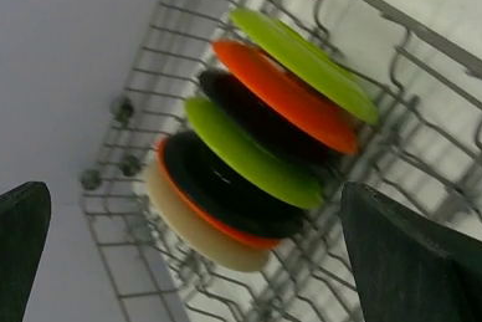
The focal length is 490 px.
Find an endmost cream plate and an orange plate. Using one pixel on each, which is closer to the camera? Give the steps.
Endmost cream plate: at (231, 255), depth ≈ 40.9 cm
Orange plate: at (314, 113), depth ≈ 34.0 cm
Comparison: 34.0 < 40.9
Closer to the camera: orange plate
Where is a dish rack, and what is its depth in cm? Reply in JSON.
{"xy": [466, 147], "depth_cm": 35.2}
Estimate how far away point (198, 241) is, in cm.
40.5
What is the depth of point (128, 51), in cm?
58.0
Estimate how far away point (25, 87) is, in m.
0.553
